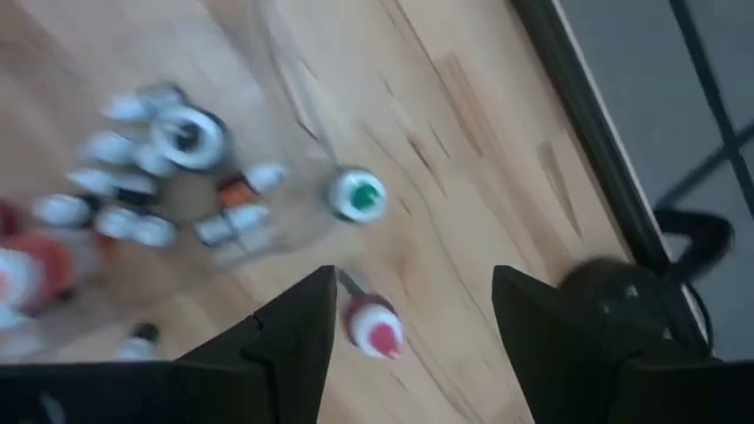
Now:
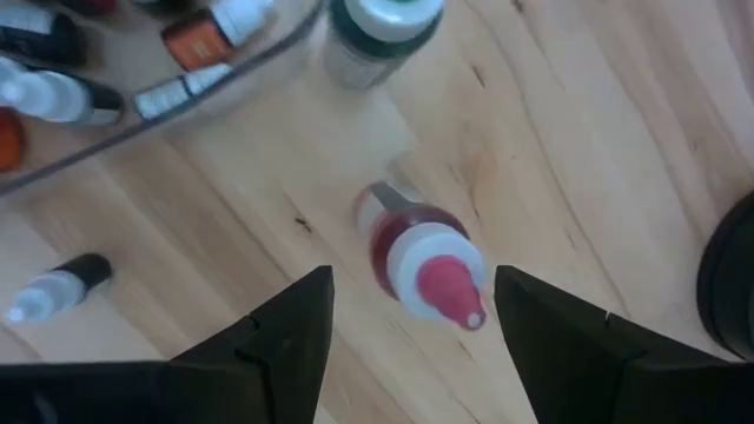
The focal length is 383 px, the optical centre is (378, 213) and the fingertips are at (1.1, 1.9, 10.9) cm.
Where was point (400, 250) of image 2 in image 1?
[359, 320]
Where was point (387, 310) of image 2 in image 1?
[349, 355]
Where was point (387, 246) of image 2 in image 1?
[351, 317]
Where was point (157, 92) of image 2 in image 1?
[209, 223]
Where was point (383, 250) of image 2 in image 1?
[349, 319]
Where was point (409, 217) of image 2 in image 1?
[362, 299]
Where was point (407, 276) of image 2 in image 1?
[362, 333]
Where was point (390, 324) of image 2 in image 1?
[346, 365]
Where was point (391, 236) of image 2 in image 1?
[353, 311]
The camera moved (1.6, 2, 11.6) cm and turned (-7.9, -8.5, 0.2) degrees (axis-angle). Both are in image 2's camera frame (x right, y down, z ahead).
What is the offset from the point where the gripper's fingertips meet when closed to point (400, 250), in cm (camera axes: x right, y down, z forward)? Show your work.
Same point in image 1: (359, 320)
Lens distortion: small
With the camera's turn undone = (359, 320) rotated by (7.9, 8.5, -0.2) degrees = (416, 265)
Parallax in x = 416 - 400 = 16 px
Pixels from centre = 416 - 378 = 38 px
Depth = (focal length * move right - pixels from centre * move ahead) / parallax = (383 * 1.6 - 38 * 11.6) / 16 = (612.8 - 440.8) / 16 = 172 / 16 = 10.8 cm
Right of the camera = (x - centre x) * depth / focal length = (400 - 378) * 10.8 / 383 = 0.6 cm
Down from the camera = (y - centre y) * depth / focal length = (250 - 213) * 10.8 / 383 = 1.0 cm
From the fingertips = (right, down, depth) - fingertips = (0.6, 1.0, 10.8) - (1.1, 1.9, 10.9) = (-0.5, -0.9, -0.1) cm
Between the fingers? yes
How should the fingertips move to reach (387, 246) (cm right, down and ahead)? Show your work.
Same point in image 1: (351, 317)
Lens distortion: small
With the camera's turn undone = (351, 317) rotated by (7.9, 8.5, -0.2) degrees = (408, 262)
Parallax in x = 408 - 387 = 21 px
Pixels from centre = 408 - 378 = 30 px
Depth = (focal length * move right - pixels from centre * move ahead) / parallax = (383 * 1.6 - 30 * 11.6) / 21 = (612.8 - 348) / 21 = 264.8 / 21 = 12.6 cm
Right of the camera = (x - centre x) * depth / focal length = (387 - 378) * 12.6 / 383 = 0.3 cm
Down from the camera = (y - centre y) * depth / focal length = (246 - 213) * 12.6 / 383 = 1.1 cm
From the fingertips = (right, down, depth) - fingertips = (0.3, 1.1, 12.6) - (1.1, 1.9, 10.9) = (-0.8, -0.8, 1.7) cm
Between the fingers? no
